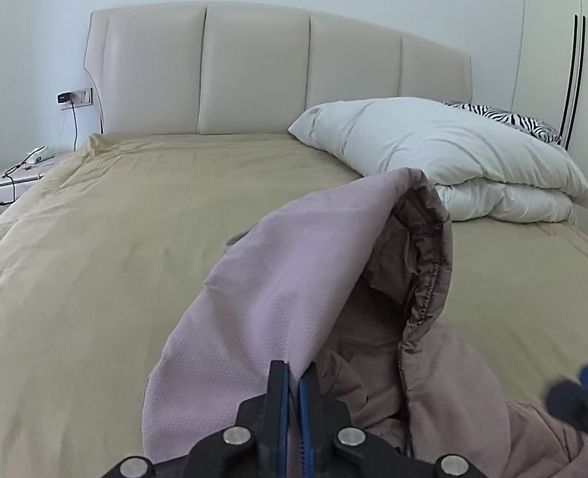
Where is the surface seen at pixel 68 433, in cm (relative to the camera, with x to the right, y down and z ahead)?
(-18.0, 14.7, 18.6)

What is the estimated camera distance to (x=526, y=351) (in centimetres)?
33.8

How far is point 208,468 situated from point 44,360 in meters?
0.30

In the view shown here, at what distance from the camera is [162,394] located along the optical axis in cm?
13.5

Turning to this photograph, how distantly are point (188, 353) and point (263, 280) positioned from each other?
0.178ft

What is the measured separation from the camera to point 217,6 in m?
1.07

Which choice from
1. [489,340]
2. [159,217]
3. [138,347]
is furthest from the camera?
[159,217]

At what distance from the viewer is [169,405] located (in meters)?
0.13

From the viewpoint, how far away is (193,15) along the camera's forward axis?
3.467 ft

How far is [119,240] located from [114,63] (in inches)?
40.36

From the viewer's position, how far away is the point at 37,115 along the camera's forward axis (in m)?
1.14

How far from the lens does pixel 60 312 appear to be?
312 millimetres

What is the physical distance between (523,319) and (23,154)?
1.90 meters

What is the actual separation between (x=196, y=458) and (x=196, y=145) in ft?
3.75

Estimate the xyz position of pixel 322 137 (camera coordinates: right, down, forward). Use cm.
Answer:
(9.3, -33.8, 107.8)

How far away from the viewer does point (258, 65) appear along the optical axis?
1.18 m

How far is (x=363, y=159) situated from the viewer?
844mm

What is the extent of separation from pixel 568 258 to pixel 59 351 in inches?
37.36

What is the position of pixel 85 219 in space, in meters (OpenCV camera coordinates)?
(-0.391, -0.048, 0.543)

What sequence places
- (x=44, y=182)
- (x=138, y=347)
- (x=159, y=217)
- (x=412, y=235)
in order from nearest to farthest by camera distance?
(x=412, y=235), (x=138, y=347), (x=159, y=217), (x=44, y=182)

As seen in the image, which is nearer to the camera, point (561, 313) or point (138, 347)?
point (138, 347)

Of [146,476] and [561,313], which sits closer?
[146,476]
